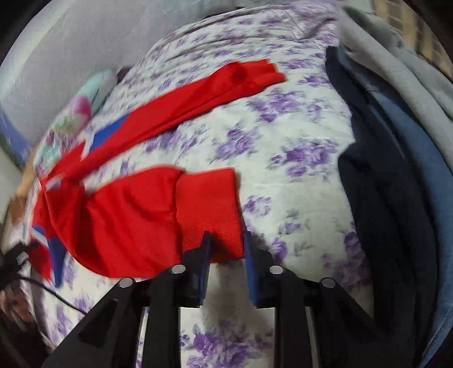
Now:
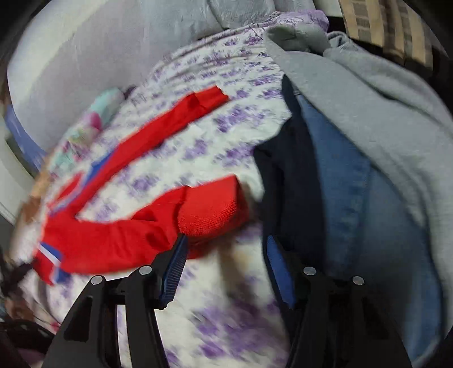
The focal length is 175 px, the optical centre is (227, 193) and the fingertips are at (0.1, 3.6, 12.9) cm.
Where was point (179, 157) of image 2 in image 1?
[205, 151]
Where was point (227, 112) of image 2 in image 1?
[265, 95]
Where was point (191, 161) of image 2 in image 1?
[229, 159]
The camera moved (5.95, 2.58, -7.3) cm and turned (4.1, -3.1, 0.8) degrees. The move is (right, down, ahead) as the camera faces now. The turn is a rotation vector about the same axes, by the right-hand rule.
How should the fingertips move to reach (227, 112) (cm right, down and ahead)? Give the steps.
Same point in image 1: (265, 95)
Lens distortion: too large to triangulate
Depth by eye ~ 28.1 cm
Right of the camera ~ 0.0 cm
Down from the camera ~ -14.1 cm
From the fingertips = (right, down, depth) - fingertips = (0.0, -14.1, 28.1) - (0.1, 3.6, 12.9) = (-0.1, -17.7, 15.2) cm
Between the fingers? no
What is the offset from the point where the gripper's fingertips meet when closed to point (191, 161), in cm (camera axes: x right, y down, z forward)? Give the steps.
Same point in image 1: (229, 159)
Lens distortion: small
Corrected for the turn = (229, 159) rotated by (-4.1, 3.1, -0.8) degrees = (238, 172)
Shift in x = 238 - 191 = 47 px
Pixels from centre = 238 - 227 = 11 px
Depth = (focal length * move right - pixels from centre * move ahead) / shift = (175 * 5.95 - 11 * (-7.3)) / 47 = (1041.25 - (-80.3)) / 47 = 1121.55 / 47 = 23.9 cm
Right of the camera ~ -5.0 cm
Down from the camera ~ -4.5 cm
From the fingertips = (right, down, depth) - fingertips = (-5.0, -4.5, 23.9) - (0.1, 3.6, 12.9) = (-5.1, -8.1, 11.0) cm
Between the fingers? no
